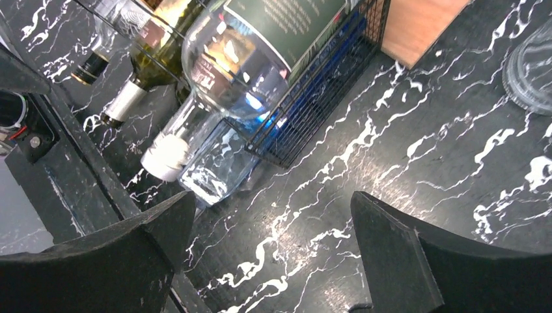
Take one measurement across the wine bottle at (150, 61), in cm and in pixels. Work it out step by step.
Real size ≈ 7.3 cm
Edges: (130, 52), (181, 75)
Size in the image = √((181 − 130)² + (75 − 52)²) = 56 px
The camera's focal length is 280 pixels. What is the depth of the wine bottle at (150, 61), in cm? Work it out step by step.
Distance = focal length × real size / size in the image = 280 × 7.3 / 56 = 36.5 cm
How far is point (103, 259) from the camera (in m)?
0.070
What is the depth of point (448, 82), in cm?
34.1
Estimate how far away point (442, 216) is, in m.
0.325
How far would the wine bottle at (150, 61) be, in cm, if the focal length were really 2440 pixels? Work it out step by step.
Distance = focal length × real size / size in the image = 2440 × 7.3 / 56 = 318.1 cm
